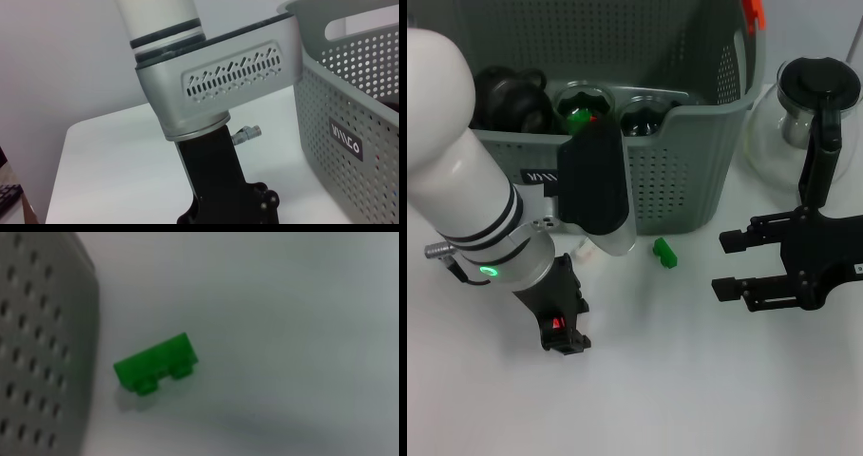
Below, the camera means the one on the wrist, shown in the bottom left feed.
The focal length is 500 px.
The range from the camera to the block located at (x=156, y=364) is 20.0cm.
